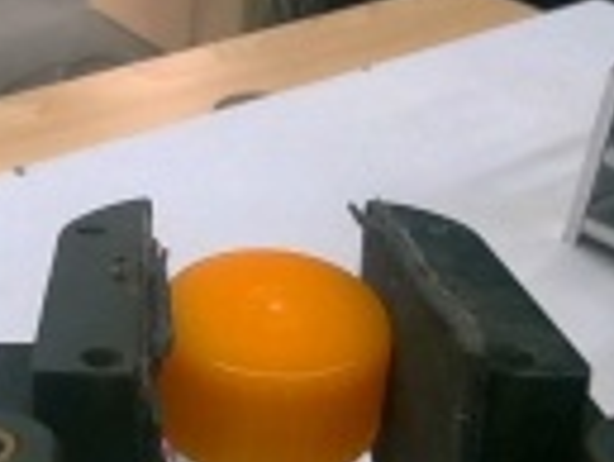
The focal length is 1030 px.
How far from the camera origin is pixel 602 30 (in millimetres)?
613

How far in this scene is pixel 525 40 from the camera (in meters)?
0.59

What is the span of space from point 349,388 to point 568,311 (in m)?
0.29

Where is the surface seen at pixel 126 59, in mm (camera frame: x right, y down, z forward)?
(-387, -363, 2173)

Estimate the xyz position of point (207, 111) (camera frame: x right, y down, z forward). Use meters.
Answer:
(-0.052, -0.060, 0.520)

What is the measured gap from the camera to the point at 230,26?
1895 millimetres

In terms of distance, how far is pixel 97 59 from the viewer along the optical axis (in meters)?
2.17

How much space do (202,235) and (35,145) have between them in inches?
5.11

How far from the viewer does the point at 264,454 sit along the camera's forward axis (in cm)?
9.0

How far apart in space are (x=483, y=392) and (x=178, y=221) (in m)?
0.32

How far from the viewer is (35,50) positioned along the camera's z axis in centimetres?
218.2

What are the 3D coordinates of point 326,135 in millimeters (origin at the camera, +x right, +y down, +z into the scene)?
(7, -42, 468)

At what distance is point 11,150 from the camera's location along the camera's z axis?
18.34 inches

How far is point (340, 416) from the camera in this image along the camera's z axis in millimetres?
92

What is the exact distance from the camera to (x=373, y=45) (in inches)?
24.20
